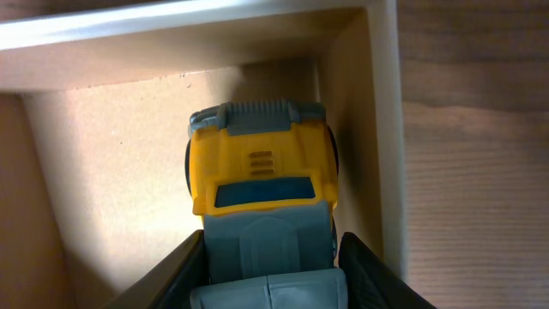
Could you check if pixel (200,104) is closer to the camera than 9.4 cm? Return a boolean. False
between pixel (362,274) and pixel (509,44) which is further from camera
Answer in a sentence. Pixel (509,44) is further.
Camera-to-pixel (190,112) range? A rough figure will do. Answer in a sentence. Pixel (190,112) sits about 17 cm away.
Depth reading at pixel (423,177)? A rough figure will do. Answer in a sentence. It's 18 cm away.
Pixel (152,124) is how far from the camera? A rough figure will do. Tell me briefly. 17 cm, roughly.
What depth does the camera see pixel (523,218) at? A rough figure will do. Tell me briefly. 19 cm.
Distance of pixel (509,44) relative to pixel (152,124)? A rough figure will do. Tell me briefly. About 22 cm, straight-line.
